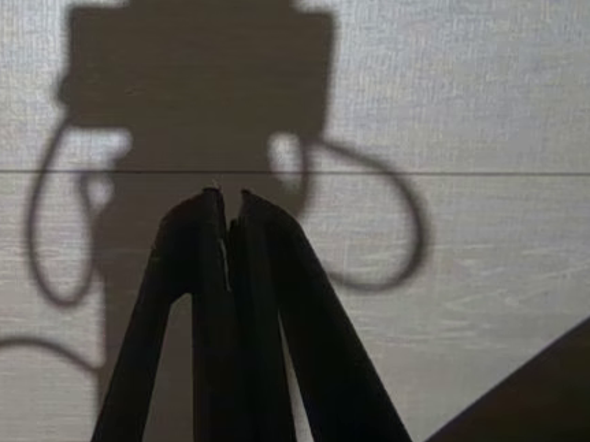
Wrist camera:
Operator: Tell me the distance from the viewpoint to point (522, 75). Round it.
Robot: 46 cm
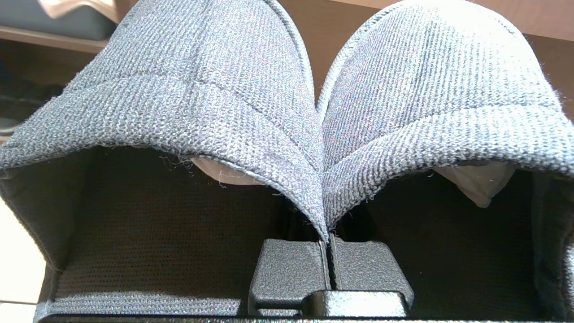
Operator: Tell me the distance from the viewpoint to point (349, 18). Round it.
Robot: 63 cm
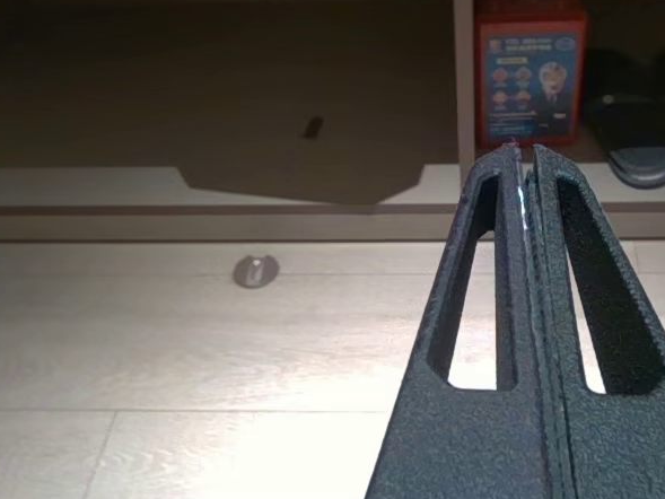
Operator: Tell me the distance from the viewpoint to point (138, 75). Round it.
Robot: 118 cm
